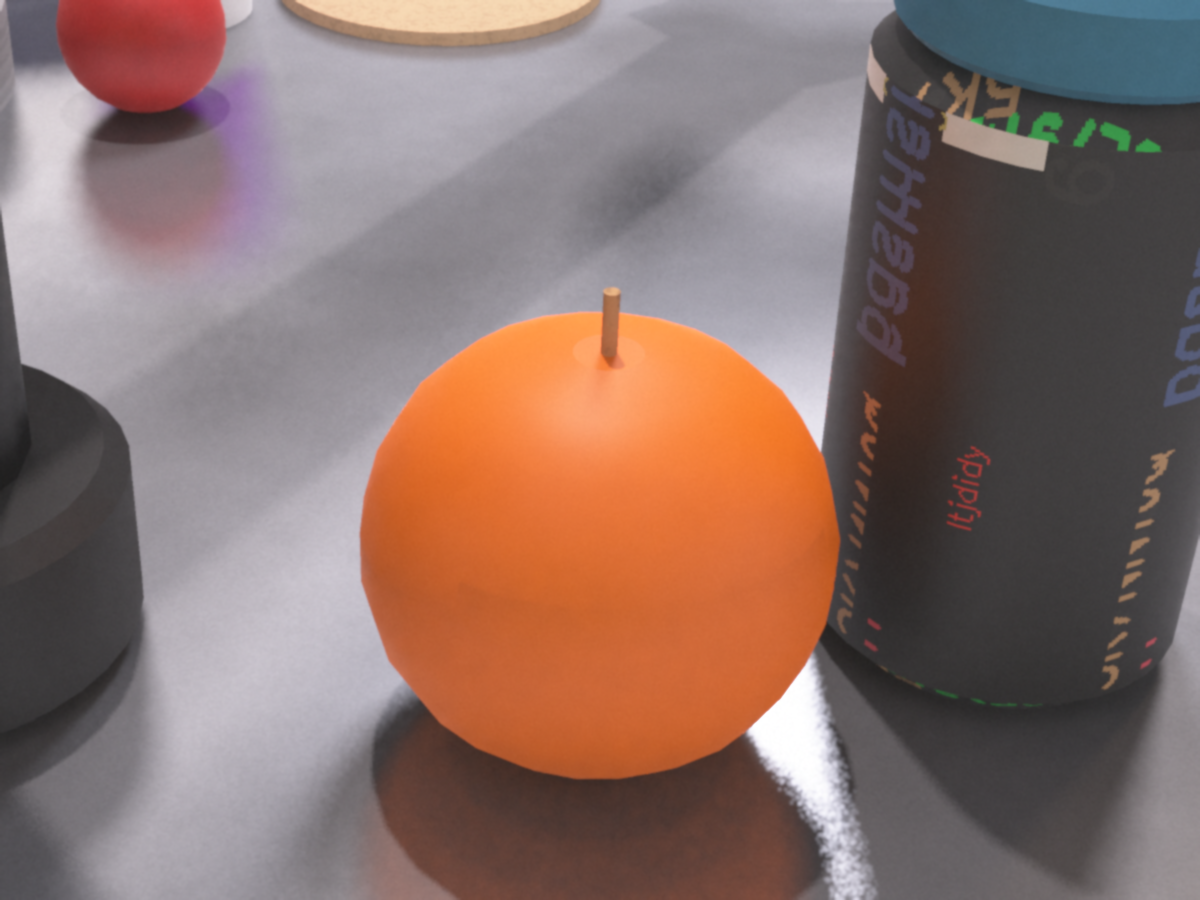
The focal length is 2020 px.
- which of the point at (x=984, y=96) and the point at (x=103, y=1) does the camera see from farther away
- the point at (x=103, y=1)
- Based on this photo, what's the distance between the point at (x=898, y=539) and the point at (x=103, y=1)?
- 275 millimeters
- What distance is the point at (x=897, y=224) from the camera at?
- 301 millimeters
